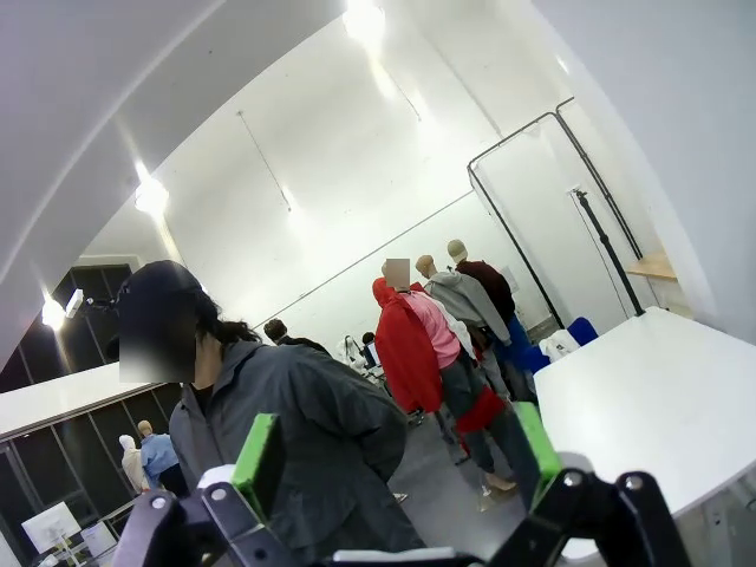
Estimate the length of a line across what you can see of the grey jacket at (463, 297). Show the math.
Real span ≈ 81.0 cm
Edges: (436, 273), (509, 338)
Apparent span = √((509 - 436)² + (338 - 273)²) = 98 px
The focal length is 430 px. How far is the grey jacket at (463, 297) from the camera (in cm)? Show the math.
Depth = focal length × real span / apparent span = 430 × 81.0 / 98 = 355.4 cm
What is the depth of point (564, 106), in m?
3.323
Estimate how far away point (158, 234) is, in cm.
732.4
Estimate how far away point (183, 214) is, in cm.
691.0
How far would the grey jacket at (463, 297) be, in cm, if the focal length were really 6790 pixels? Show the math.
Depth = focal length × real span / apparent span = 6790 × 81.0 / 98 = 5612.1 cm
